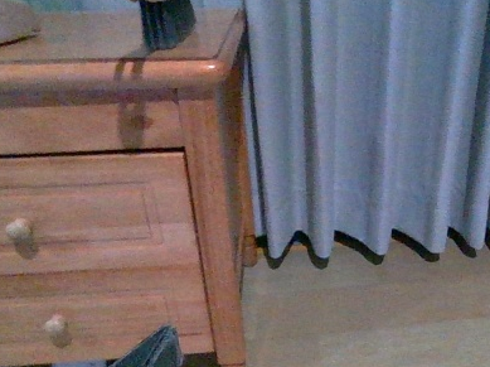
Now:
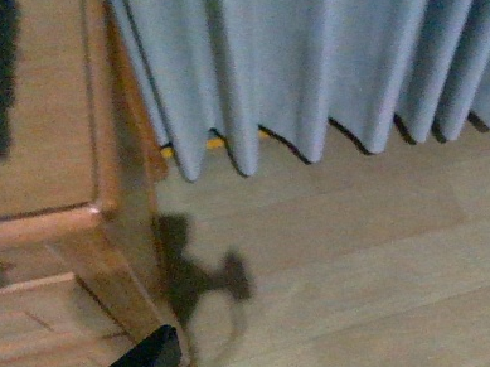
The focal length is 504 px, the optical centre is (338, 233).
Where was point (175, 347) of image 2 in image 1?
on the gripper
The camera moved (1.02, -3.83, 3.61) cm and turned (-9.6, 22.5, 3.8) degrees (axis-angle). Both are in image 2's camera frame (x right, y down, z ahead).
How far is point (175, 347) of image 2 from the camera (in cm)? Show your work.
In image 1: it moves with the camera, so can't triangulate
Depth by eye ≈ 9.9 cm
